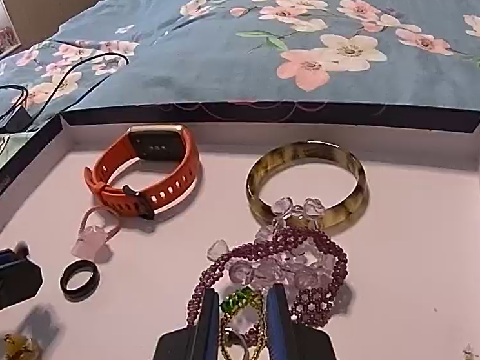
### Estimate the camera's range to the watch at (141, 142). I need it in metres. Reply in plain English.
From where the picture was taken, the watch at (141, 142) is about 0.243 meters away.

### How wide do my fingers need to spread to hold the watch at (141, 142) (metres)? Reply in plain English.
The real width of the watch at (141, 142) is roughly 0.064 meters.

